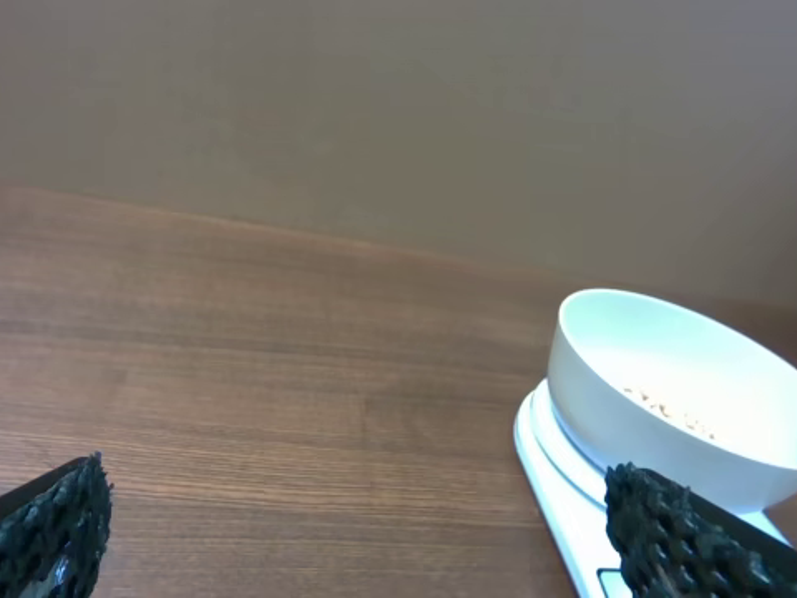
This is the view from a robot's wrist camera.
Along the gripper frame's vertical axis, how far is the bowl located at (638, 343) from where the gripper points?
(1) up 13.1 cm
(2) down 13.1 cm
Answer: 2
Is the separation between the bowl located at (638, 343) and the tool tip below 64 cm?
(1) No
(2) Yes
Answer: 2
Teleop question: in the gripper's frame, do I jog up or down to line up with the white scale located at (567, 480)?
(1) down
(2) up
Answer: 1
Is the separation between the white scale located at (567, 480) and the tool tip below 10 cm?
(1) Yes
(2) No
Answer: 2
